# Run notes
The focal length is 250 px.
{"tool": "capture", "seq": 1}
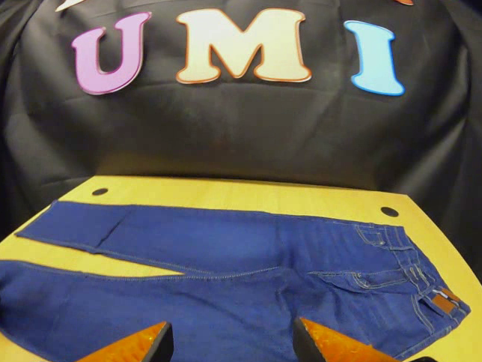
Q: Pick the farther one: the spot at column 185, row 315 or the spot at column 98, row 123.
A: spot at column 98, row 123
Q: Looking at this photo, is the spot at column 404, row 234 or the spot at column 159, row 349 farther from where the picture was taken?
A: spot at column 404, row 234
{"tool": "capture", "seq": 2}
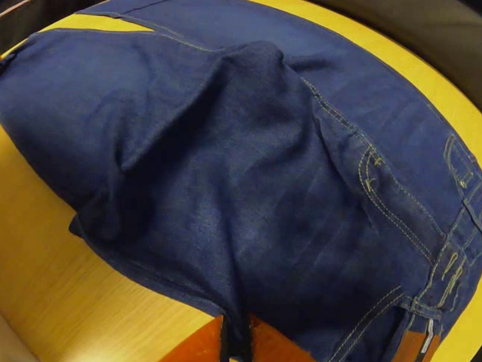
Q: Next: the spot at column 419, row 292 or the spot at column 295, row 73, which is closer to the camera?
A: spot at column 419, row 292
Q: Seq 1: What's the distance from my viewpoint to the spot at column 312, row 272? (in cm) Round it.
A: 36
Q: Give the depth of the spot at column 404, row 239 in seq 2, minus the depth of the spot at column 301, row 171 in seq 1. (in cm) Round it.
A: -57
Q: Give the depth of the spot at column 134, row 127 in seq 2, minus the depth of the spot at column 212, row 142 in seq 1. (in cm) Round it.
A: -53
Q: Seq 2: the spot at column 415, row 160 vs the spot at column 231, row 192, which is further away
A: spot at column 415, row 160
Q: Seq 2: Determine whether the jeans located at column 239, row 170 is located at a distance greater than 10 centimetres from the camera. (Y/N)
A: Y.
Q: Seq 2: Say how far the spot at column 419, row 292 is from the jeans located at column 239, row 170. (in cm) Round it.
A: 19
